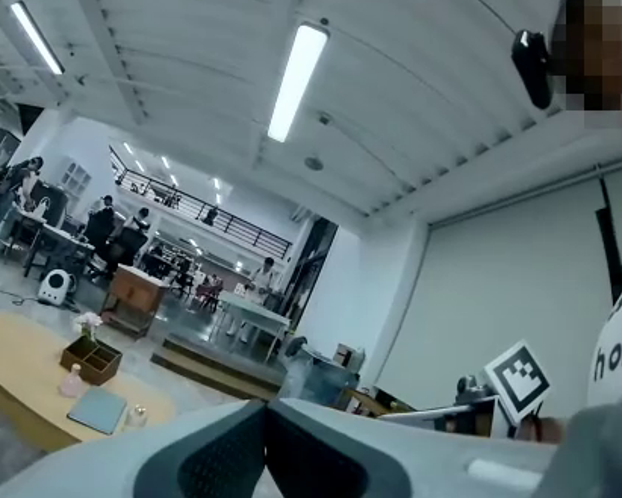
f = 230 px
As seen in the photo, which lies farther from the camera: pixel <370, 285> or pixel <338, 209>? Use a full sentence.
Of pixel <370, 285> and pixel <338, 209>, the camera is farther from pixel <338, 209>.
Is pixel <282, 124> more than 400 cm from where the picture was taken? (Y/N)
N
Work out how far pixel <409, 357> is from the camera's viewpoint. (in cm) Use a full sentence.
The depth of pixel <409, 357> is 192 cm.
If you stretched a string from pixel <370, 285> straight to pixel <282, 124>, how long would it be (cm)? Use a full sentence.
Going straight from pixel <370, 285> to pixel <282, 124> covers 202 cm.
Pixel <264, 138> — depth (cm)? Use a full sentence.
Pixel <264, 138> is at a depth of 277 cm.
